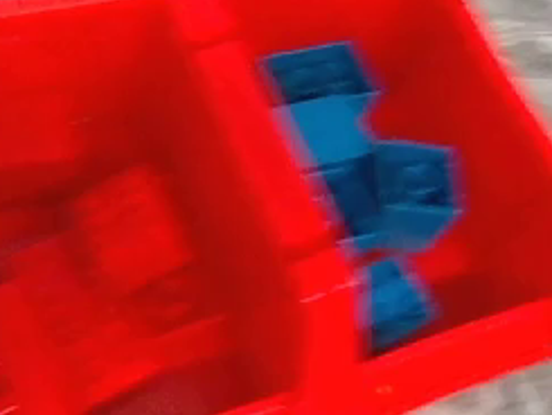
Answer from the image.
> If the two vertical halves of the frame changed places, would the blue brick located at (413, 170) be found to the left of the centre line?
yes
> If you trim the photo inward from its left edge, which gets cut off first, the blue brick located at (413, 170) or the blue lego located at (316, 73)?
the blue lego
